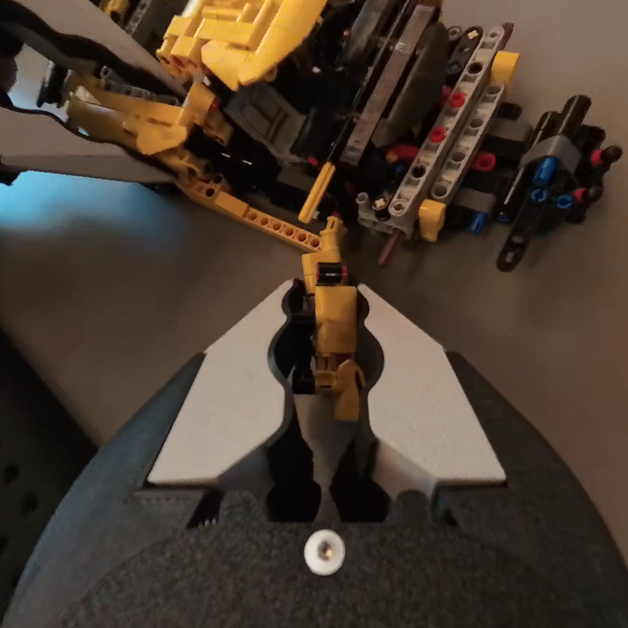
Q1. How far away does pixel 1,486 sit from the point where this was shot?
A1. 17.5 centimeters.

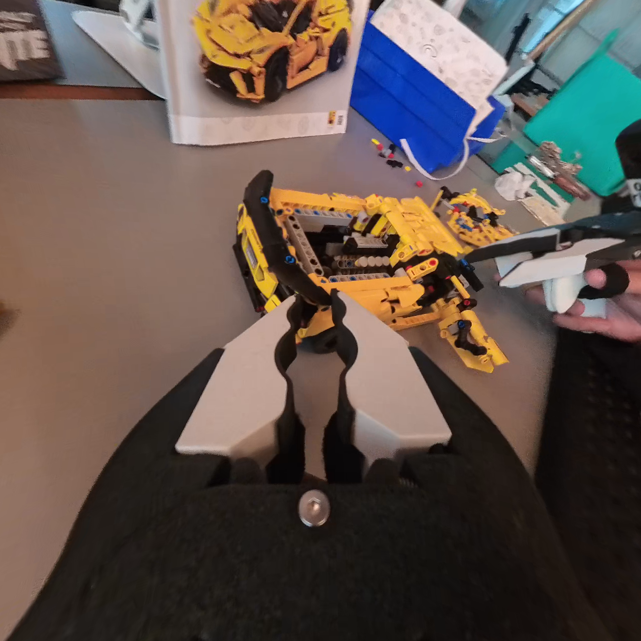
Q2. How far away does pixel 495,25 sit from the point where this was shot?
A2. 462.4 centimeters.

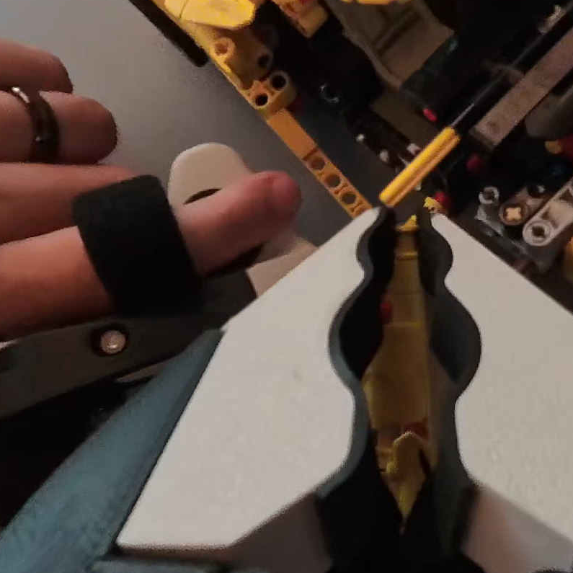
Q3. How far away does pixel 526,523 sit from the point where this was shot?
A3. 6.2 centimeters.

